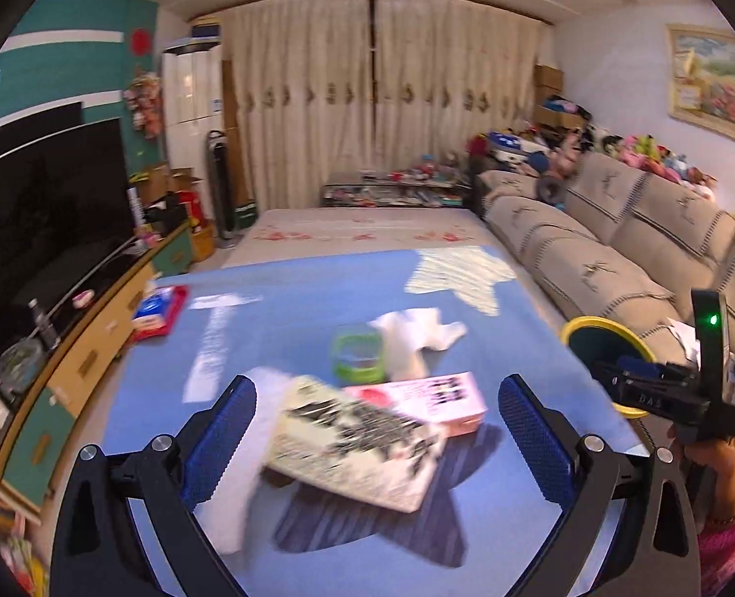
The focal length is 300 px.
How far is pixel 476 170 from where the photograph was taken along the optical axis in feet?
7.56

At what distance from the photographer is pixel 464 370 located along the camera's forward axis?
33.1 centimetres

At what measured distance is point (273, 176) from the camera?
2.62 metres

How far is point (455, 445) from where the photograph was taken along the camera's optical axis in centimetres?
25.3

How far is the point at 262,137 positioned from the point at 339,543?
296.9cm

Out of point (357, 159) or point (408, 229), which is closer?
point (408, 229)

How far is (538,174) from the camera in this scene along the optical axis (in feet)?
6.30

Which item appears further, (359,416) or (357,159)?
(357,159)

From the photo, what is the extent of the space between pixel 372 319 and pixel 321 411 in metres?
0.21

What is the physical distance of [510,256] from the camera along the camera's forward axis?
172.9cm

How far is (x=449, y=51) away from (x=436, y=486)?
3071 mm

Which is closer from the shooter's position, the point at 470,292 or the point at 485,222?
the point at 470,292

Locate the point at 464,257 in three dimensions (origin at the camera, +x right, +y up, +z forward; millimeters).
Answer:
(171, 72, 511)

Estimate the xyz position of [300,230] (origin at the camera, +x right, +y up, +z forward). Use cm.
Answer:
(-47.7, 48.8, 208.0)

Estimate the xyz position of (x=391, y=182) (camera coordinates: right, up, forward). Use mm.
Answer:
(205, 1015, 2501)

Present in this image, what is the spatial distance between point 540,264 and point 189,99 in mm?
2779

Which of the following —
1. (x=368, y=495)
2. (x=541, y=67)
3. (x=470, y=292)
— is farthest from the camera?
(x=541, y=67)

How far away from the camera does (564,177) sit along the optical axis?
6.156 feet

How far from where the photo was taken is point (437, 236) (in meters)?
1.97

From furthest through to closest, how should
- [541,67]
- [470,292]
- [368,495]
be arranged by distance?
1. [541,67]
2. [470,292]
3. [368,495]

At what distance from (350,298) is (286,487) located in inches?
11.14

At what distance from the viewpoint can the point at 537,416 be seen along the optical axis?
0.08m

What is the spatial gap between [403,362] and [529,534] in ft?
0.69
